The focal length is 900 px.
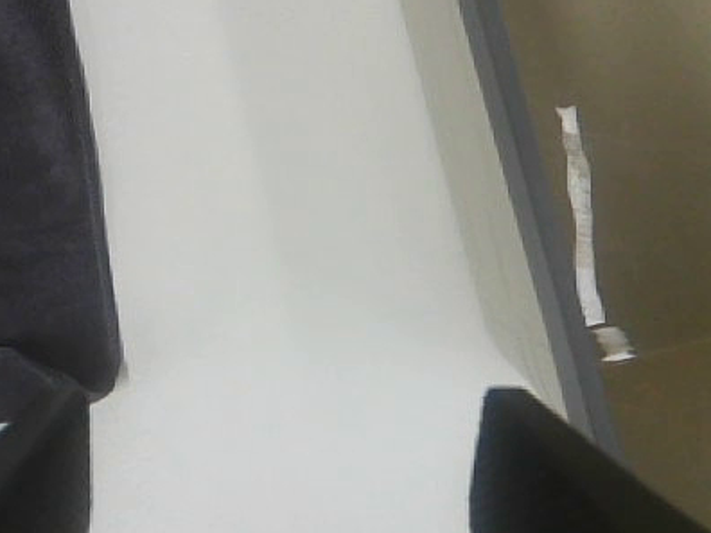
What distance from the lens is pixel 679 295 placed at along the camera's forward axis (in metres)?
0.410

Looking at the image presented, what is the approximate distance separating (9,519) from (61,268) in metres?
0.335

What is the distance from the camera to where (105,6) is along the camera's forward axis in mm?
404

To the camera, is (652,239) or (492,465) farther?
(652,239)

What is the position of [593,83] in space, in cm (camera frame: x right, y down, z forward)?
(10.5, -8.2, 40.8)

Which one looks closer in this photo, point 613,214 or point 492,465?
point 492,465

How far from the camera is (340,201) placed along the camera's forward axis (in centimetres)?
41.0

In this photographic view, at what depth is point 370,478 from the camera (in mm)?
413

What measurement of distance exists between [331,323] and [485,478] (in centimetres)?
29.3

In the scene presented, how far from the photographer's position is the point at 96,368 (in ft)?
1.331

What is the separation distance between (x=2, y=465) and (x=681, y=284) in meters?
0.364

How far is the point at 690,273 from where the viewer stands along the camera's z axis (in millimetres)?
409

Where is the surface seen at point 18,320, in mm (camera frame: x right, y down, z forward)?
(-155, 25, 406)

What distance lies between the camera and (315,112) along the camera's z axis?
1.340ft

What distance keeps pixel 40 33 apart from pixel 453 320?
0.232 metres

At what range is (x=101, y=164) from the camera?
0.406m

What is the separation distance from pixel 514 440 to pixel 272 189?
1.024 ft

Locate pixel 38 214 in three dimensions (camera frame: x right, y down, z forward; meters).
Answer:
(-0.147, -0.024, 0.405)

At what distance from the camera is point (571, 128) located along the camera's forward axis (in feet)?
1.338

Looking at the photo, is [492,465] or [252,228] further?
[252,228]

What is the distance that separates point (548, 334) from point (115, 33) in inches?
10.87
